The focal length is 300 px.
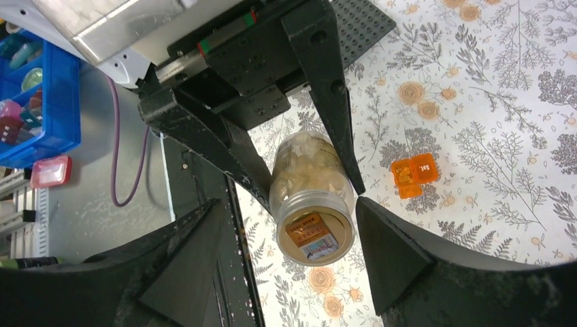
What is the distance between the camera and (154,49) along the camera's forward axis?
13.5cm

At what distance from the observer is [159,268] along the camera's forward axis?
0.079 meters

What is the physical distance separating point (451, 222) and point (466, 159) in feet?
0.308

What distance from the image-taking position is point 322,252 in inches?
5.95

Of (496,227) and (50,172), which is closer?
(496,227)

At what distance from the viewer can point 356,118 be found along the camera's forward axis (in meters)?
0.493

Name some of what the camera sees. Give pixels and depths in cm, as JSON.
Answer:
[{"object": "translucent orange hinged box", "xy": [414, 175], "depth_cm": 42.2}, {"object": "dark grey studded plate", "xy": [360, 20], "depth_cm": 52.4}]

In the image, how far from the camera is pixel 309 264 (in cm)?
15.4

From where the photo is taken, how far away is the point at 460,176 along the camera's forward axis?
42.2 cm

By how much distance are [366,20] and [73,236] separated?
0.749 metres

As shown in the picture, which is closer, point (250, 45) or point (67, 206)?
point (250, 45)

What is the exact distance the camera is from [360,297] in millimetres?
429

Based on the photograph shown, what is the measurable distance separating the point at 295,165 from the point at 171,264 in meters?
0.102

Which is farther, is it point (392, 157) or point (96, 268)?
point (392, 157)

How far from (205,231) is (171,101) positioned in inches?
2.42

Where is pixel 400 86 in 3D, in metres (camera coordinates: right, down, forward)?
(0.179, -0.132, 0.481)

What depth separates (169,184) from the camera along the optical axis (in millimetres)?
582

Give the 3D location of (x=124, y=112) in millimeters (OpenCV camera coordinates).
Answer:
(-383, -126, 673)
